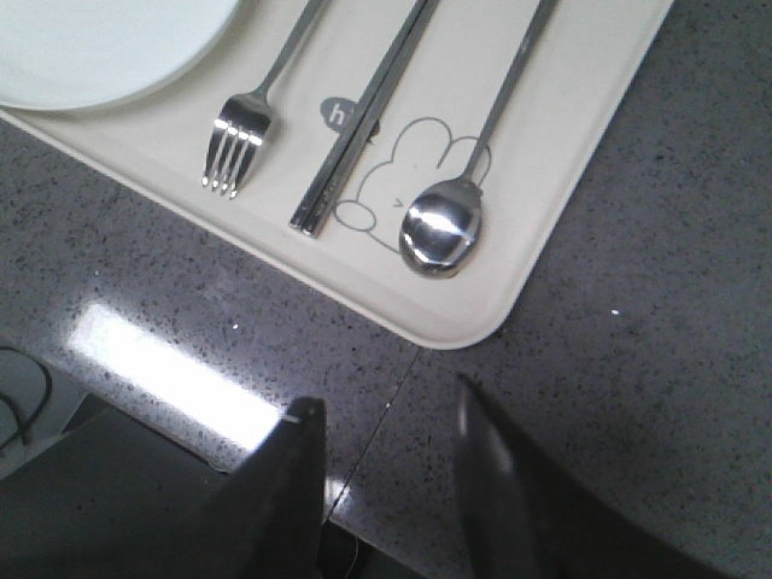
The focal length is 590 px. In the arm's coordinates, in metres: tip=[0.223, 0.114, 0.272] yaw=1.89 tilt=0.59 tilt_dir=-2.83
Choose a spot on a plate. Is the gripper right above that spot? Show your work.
Plate: pixel (70, 53)
Spot straight below the gripper: (395, 425)
Offset right in the image ≈ -0.156 m
Offset up in the image ≈ 0.183 m
Image right, in the arm's axes = (cos(yaw), sin(yaw)) = (cos(1.89), sin(1.89)) = (-0.314, 0.949)
Image up, in the arm's axes = (-sin(yaw), cos(yaw)) = (-0.949, -0.314)
Move = offset right × image right + offset up × image up = -0.156 × (-0.314, 0.949) + 0.183 × (-0.949, -0.314) = (-0.125, -0.206) m
New position = tip + move = (0.223, 0.114) + (-0.125, -0.206) = (0.098, -0.092) m
Length of the move = √((-0.125)² + (-0.206)²) = 0.241 m
Lined up (within 0.02 m)? 0.241 ≥ 0.02, so no
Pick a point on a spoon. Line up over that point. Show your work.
Spoon: pixel (443, 220)
Spot straight below the gripper: (395, 425)
Offset right in the image ≈ 0.024 m
Offset up in the image ≈ 0.092 m
Image right, in the arm's axes = (cos(yaw), sin(yaw)) = (cos(1.89), sin(1.89)) = (-0.314, 0.949)
Image up, in the arm's axes = (-sin(yaw), cos(yaw)) = (-0.949, -0.314)
Move = offset right × image right + offset up × image up = 0.024 × (-0.314, 0.949) + 0.092 × (-0.949, -0.314) = (-0.095, -0.006) m
New position = tip + move = (0.223, 0.114) + (-0.095, -0.006) = (0.128, 0.108) m
Length of the move = √((-0.095)² + (-0.006)²) = 0.095 m
Lined up before the move (within 0.02 m)? 0.095 ≥ 0.02, so no
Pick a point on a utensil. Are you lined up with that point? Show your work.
Utensil: pixel (245, 120)
Spot straight below the gripper: (395, 425)
Offset right in the image ≈ -0.067 m
Offset up in the image ≈ 0.141 m
Image right, in the arm's axes = (cos(yaw), sin(yaw)) = (cos(1.89), sin(1.89)) = (-0.314, 0.949)
Image up, in the arm's axes = (-sin(yaw), cos(yaw)) = (-0.949, -0.314)
Move = offset right × image right + offset up × image up = -0.067 × (-0.314, 0.949) + 0.141 × (-0.949, -0.314) = (-0.113, -0.108) m
New position = tip + move = (0.223, 0.114) + (-0.113, -0.108) = (0.110, 0.006) m
Length of the move = √((-0.113)² + (-0.108)²) = 0.156 m
Lined up (within 0.02 m)? 0.156 ≥ 0.02, so no
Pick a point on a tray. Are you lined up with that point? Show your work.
Tray: pixel (148, 141)
Spot straight below the gripper: (395, 425)
Offset right in the image ≈ -0.118 m
Offset up in the image ≈ 0.138 m
Image right, in the arm's axes = (cos(yaw), sin(yaw)) = (cos(1.89), sin(1.89)) = (-0.314, 0.949)
Image up, in the arm's axes = (-sin(yaw), cos(yaw)) = (-0.949, -0.314)
Move = offset right × image right + offset up × image up = -0.118 × (-0.314, 0.949) + 0.138 × (-0.949, -0.314) = (-0.094, -0.155) m
New position = tip + move = (0.223, 0.114) + (-0.094, -0.155) = (0.129, -0.041) m
Length of the move = √((-0.094)² + (-0.155)²) = 0.181 m
Lined up (within 0.02 m)? 0.181 ≥ 0.02, so no
